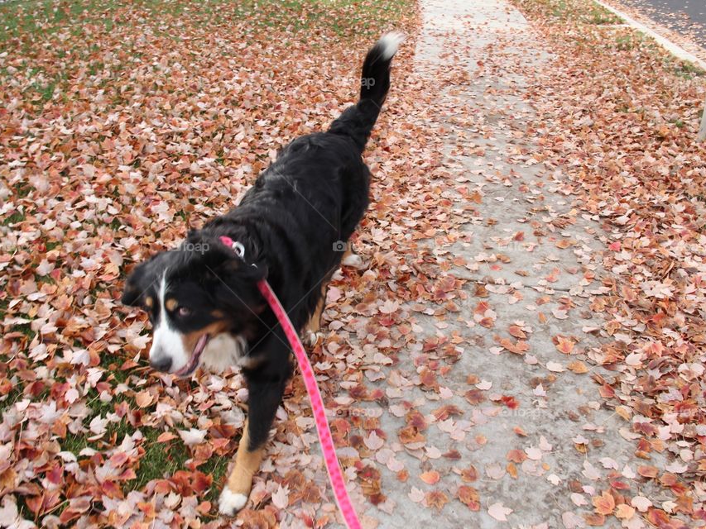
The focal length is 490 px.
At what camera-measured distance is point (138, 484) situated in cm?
280

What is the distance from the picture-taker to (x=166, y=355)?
231 centimetres

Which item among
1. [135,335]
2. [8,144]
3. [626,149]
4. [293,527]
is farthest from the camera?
[626,149]

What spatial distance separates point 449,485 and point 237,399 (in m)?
1.52

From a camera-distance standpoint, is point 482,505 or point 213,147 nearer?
point 482,505

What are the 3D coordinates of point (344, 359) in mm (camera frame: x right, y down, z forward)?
(-68, 763, 3908)

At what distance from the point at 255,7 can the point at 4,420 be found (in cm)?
1394

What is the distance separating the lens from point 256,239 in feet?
9.26

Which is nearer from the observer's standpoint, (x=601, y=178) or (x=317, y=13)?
(x=601, y=178)

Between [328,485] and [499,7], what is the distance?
831 inches

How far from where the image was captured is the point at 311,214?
3.39m

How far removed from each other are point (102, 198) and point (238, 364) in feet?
10.5

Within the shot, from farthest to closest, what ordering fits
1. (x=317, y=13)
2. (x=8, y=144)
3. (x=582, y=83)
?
1. (x=317, y=13)
2. (x=582, y=83)
3. (x=8, y=144)

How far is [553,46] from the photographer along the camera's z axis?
13833 mm

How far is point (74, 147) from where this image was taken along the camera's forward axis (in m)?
5.95

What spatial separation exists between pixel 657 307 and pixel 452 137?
4.77 m

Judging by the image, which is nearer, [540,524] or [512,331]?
[540,524]

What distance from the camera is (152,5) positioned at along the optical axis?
12753mm

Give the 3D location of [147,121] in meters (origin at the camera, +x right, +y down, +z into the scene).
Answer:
(-2.90, -2.03, 6.83)

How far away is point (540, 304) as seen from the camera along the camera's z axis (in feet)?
14.8

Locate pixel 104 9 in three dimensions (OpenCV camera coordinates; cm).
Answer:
(-609, -626, 1182)

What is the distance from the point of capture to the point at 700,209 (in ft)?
18.4

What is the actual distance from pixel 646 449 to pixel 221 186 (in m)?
4.74
